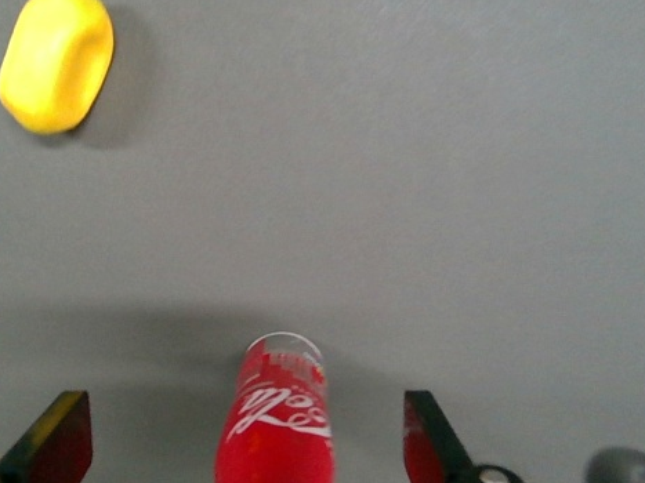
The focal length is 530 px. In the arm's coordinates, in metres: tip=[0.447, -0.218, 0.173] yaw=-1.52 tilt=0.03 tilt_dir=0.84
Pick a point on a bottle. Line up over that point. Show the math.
Bottle: pixel (275, 460)
Going straight down, the gripper lands at: (266, 276)
Offset right in the image ≈ 0.009 m
Offset up in the image ≈ -0.042 m
Image right, in the arm's axes = (cos(yaw), sin(yaw)) = (cos(-1.52), sin(-1.52)) = (0.051, -0.999)
Image up, in the arm's axes = (-sin(yaw), cos(yaw)) = (0.999, 0.051)
Move = offset right · image right + offset up · image up = 0.009 · (0.051, -0.999) + (-0.042) · (0.999, 0.051) = (-0.041, -0.011) m
New position = tip + move = (0.447, -0.218) + (-0.041, -0.011) = (0.406, -0.229) m
Length of the move = √((-0.041)² + (-0.011)²) = 0.042 m
Lined up before the move (within 0.02 m)? 0.042 ≥ 0.02, so no
